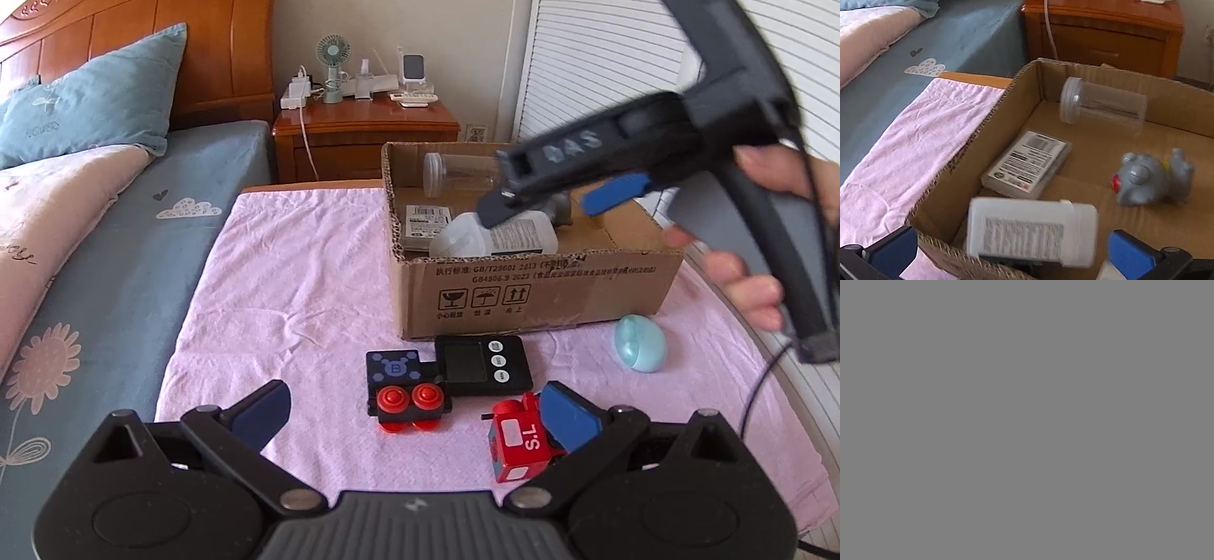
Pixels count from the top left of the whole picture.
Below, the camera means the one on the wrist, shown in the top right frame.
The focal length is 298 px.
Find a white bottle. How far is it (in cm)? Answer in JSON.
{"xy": [1032, 233], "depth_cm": 18.2}
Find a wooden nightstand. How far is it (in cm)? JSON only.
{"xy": [1104, 27], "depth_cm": 75.8}
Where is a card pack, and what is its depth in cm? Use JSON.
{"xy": [1028, 164], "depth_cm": 28.5}
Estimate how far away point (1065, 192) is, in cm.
27.5
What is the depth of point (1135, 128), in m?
0.305
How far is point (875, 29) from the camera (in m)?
0.704
